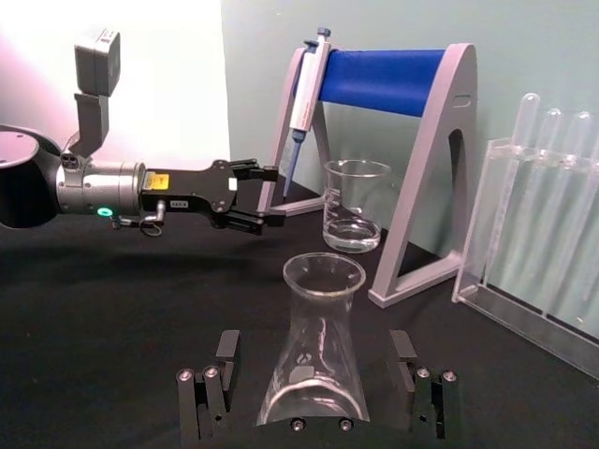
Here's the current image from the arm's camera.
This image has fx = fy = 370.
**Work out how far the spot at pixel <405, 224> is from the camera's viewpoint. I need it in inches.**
~15.3 in

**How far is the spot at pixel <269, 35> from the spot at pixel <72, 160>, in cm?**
~60.5 cm

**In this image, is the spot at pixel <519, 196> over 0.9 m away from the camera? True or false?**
false

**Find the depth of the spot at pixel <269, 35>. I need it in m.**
~0.805 m

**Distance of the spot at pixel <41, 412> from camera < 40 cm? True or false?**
true

